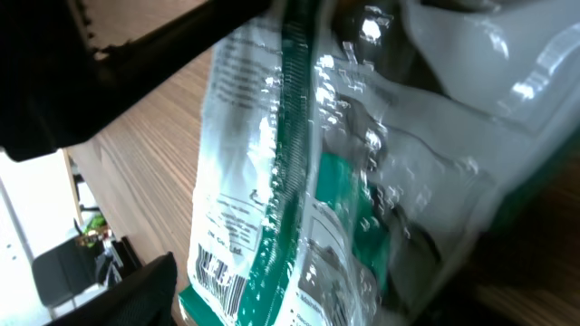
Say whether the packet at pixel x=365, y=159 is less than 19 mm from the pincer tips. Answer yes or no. No
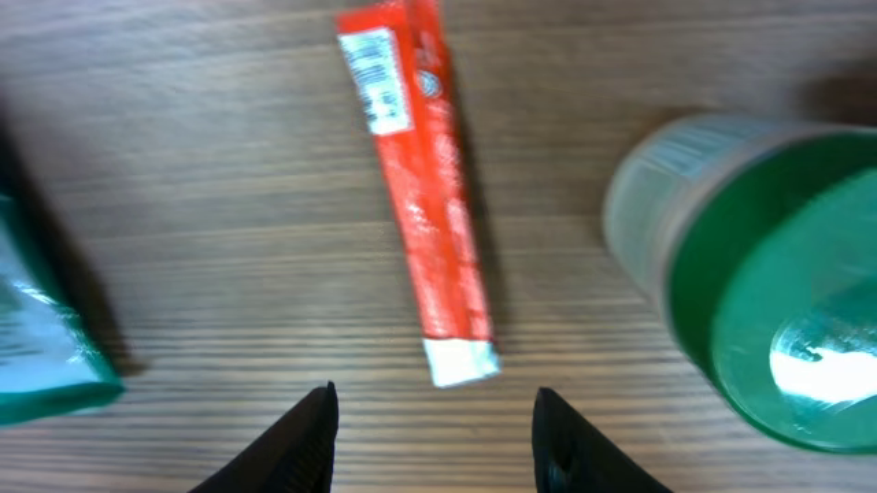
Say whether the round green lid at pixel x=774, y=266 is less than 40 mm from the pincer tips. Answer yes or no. No
